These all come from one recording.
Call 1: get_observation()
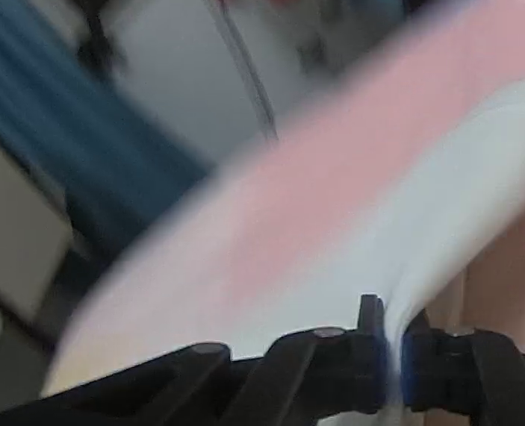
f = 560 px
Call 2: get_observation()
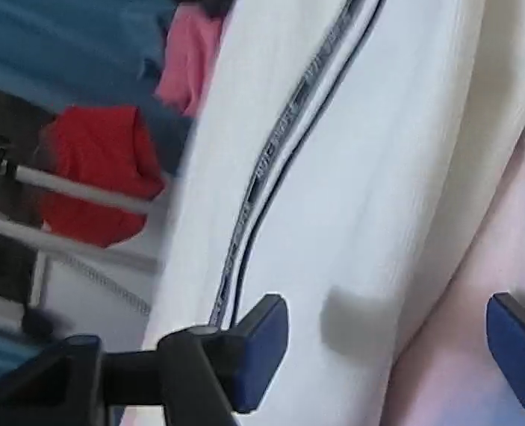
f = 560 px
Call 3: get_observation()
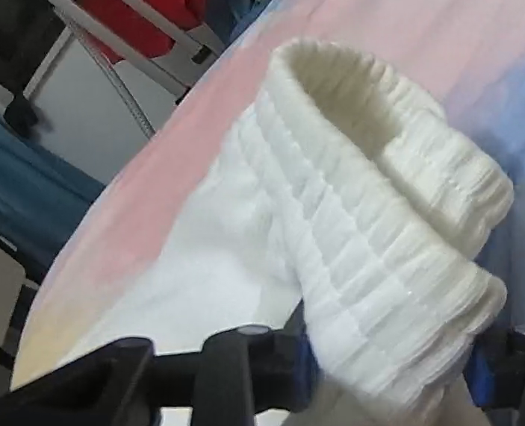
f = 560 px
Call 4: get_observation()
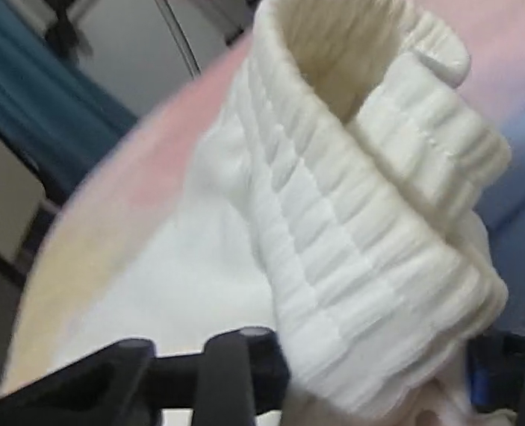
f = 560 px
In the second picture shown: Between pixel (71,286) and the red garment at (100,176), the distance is 0.67 m.
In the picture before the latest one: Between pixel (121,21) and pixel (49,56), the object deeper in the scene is pixel (49,56).
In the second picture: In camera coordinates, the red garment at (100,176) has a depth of 1.26 m.
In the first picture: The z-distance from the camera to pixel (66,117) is 1.67 m.
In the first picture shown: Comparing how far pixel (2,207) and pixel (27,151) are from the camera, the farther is pixel (27,151).
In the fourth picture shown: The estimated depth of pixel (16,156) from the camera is 1.59 m.
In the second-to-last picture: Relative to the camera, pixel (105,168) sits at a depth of 1.96 m.
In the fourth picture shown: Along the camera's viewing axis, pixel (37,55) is 1.80 m out.
